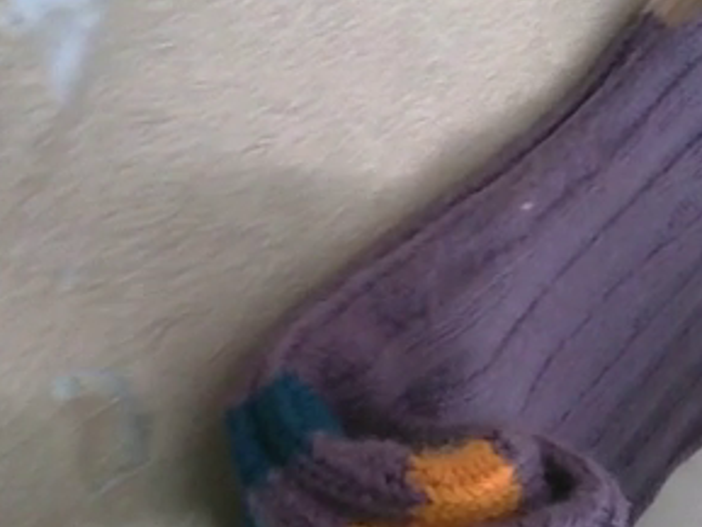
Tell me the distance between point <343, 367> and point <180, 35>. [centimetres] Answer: 3.8 cm.
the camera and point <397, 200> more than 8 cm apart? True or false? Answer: True.
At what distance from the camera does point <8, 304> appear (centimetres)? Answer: 7.9 cm.
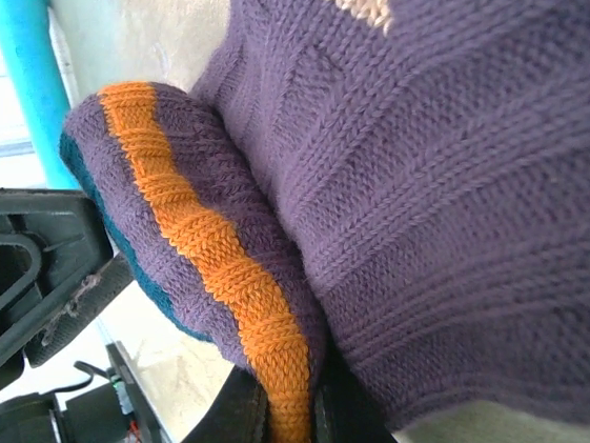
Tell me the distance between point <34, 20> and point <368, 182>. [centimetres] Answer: 32.3 cm.
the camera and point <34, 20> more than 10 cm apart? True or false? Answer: True.
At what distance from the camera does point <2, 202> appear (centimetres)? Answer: 9.9 cm.
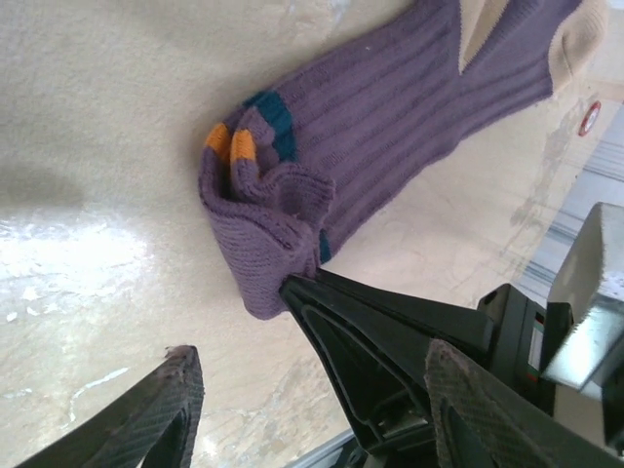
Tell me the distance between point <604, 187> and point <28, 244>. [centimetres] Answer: 69.8 cm.
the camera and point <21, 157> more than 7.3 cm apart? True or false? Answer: True.
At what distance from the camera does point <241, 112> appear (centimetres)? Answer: 12.6 cm.
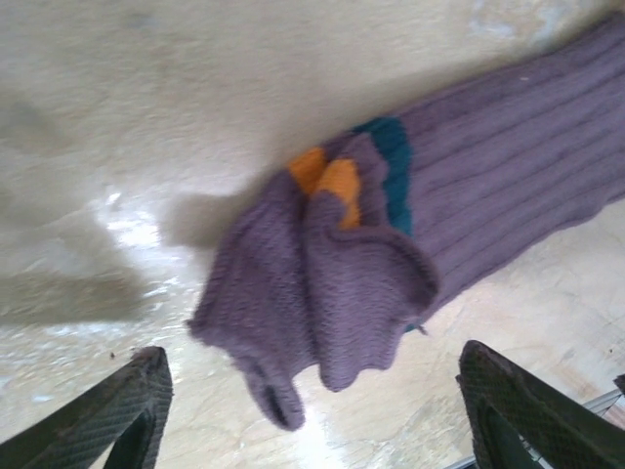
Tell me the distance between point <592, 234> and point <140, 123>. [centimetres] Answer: 24.2 cm.
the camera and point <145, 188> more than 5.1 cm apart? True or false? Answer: True.
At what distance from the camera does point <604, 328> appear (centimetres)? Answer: 33.6 cm.
